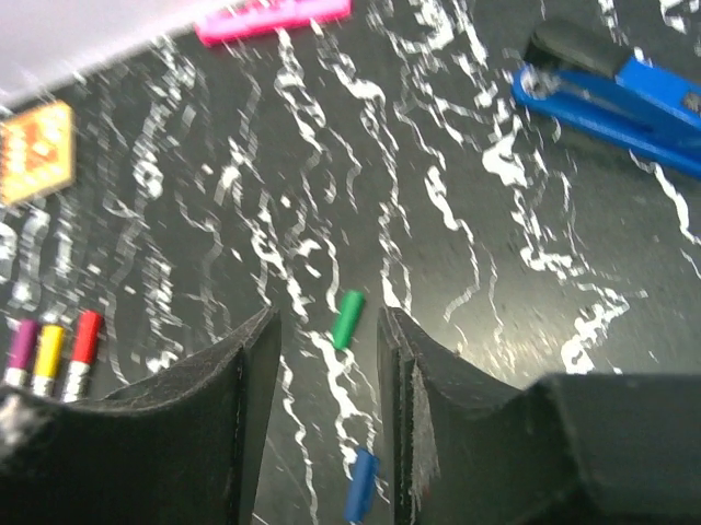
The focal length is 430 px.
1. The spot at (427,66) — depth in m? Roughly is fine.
approximately 0.37 m
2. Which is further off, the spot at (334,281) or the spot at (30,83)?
the spot at (30,83)
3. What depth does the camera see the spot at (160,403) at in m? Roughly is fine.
approximately 0.06 m
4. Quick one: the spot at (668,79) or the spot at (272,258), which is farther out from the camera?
the spot at (272,258)
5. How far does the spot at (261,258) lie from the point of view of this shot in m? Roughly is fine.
approximately 0.35 m
